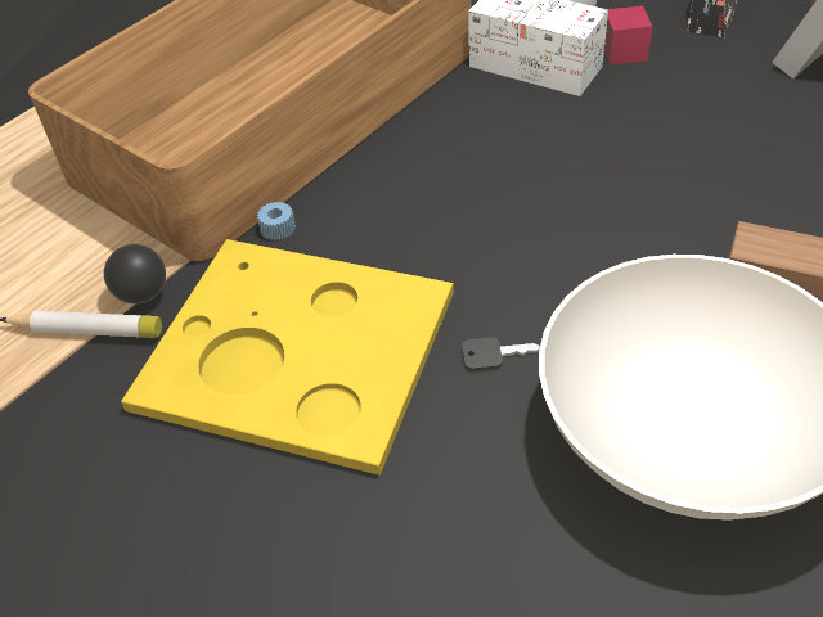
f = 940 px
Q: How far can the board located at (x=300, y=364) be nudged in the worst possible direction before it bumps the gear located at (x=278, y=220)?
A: Roughly 1.6cm.
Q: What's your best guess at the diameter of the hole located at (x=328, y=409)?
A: Roughly 3.8cm.
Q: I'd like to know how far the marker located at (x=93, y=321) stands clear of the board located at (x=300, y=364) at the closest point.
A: Roughly 0.6cm.
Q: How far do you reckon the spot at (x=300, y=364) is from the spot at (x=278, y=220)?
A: Roughly 13.1cm.
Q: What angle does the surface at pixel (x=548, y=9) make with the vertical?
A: Roughly 90 degrees.
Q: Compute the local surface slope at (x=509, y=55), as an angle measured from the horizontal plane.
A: Roughly 90 degrees.
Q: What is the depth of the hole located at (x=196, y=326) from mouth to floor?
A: Roughly 0.5cm.
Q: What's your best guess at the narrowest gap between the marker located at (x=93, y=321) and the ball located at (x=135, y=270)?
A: Roughly 1.0cm.
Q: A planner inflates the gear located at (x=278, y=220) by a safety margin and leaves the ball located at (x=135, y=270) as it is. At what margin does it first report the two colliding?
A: Roughly 7.4cm.
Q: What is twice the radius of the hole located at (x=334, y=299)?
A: Roughly 3.1cm.
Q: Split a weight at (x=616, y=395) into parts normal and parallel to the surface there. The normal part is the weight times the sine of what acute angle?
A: Roughly 83 degrees.
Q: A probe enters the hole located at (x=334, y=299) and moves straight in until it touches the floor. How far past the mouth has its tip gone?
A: Roughly 0.7cm.
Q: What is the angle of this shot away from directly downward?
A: Roughly 42 degrees.
